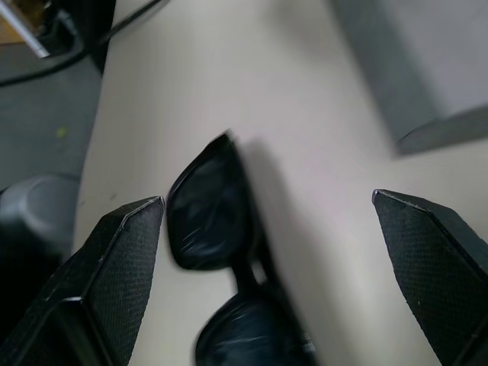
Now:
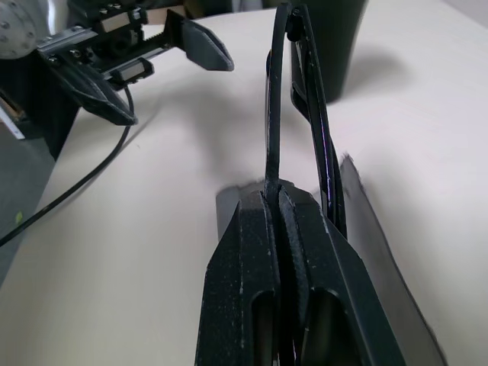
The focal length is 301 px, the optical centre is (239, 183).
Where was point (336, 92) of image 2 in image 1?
out of view
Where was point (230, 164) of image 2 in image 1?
out of view
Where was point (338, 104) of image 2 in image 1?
out of view
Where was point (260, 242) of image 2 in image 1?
on the gripper
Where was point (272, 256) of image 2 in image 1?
on the gripper
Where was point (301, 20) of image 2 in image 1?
moved
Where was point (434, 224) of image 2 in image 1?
out of view
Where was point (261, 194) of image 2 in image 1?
on the gripper
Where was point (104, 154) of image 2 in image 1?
out of view
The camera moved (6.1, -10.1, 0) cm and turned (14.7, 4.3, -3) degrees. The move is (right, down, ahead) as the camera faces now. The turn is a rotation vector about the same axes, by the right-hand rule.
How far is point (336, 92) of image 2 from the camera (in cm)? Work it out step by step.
In image 1: out of view, so can't triangulate
Depth ~ 33.6 cm
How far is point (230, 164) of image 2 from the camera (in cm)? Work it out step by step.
In image 1: out of view, so can't triangulate
Depth ~ 28.9 cm
